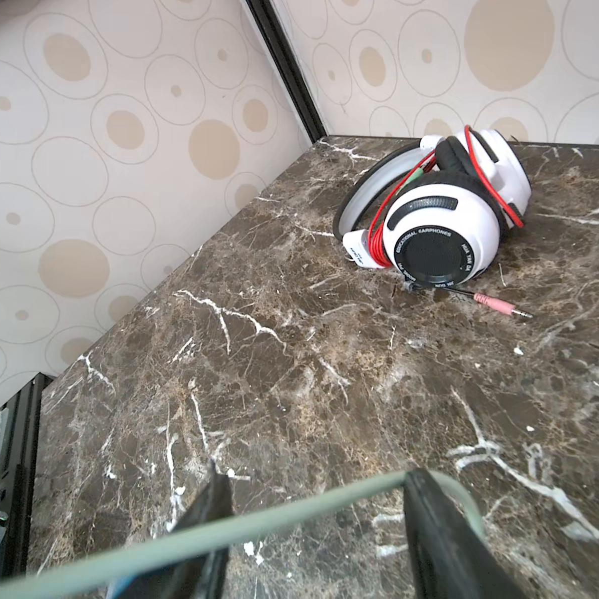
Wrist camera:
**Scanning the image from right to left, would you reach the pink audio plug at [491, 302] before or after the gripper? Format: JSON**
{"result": "before"}

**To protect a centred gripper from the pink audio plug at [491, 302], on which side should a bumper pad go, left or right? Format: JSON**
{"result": "right"}

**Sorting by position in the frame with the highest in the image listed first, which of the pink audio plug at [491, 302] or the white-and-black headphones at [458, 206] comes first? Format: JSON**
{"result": "the white-and-black headphones"}

